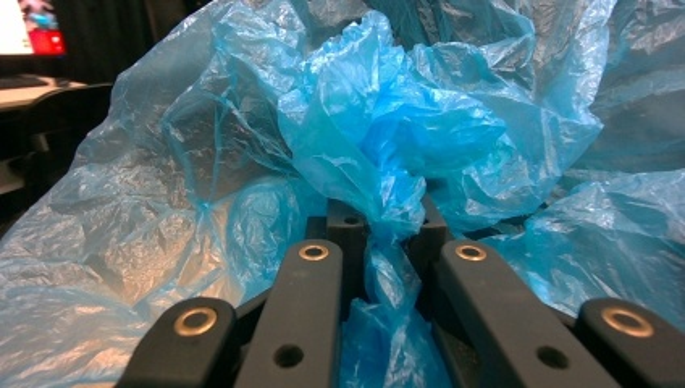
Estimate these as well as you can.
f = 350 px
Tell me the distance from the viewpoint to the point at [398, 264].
Roughly 8.5 cm from the viewpoint.
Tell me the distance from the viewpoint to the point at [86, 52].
Roughly 184.5 cm from the viewpoint.
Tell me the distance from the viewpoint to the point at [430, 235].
Roughly 8.2 cm from the viewpoint.
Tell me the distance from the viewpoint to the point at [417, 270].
Roughly 8.5 cm from the viewpoint.
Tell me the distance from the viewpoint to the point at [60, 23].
Roughly 170.8 cm from the viewpoint.
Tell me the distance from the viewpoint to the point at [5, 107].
Roughly 128.3 cm from the viewpoint.
